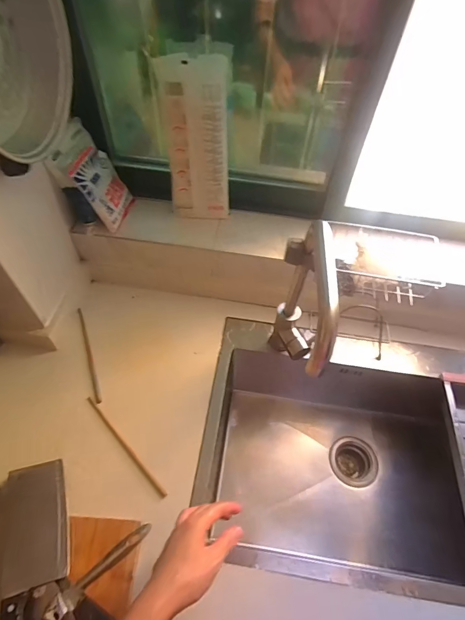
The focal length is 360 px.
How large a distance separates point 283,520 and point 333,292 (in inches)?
25.63

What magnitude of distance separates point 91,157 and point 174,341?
40.4 cm

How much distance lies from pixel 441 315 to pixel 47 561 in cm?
86.8

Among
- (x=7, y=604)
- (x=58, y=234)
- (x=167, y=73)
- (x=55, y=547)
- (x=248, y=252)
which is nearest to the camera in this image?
(x=7, y=604)

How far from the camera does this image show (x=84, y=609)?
487 millimetres

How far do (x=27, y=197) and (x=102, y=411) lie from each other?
1.298 ft

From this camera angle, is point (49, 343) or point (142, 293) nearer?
point (49, 343)

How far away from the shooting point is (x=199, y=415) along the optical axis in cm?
69.5

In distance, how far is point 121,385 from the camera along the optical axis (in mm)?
709

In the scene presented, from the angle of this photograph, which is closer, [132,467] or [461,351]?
[132,467]

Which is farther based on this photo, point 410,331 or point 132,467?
point 410,331

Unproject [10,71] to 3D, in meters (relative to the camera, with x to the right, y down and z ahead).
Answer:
(-0.323, -0.347, 0.521)

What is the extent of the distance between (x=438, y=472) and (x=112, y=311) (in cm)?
89.4

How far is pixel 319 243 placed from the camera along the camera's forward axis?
0.46 meters

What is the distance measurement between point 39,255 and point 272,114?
0.99 m

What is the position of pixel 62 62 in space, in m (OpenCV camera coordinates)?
(-0.258, -0.376, 0.544)

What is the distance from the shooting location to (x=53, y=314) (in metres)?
0.72

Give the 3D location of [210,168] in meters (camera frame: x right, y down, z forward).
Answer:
(-0.043, -0.274, 0.694)

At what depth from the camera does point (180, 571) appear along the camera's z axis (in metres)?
0.39

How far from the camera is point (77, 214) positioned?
747mm

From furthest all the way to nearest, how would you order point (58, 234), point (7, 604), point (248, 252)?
1. point (248, 252)
2. point (58, 234)
3. point (7, 604)

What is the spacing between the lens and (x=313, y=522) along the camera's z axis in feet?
2.64

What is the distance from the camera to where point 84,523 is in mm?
554
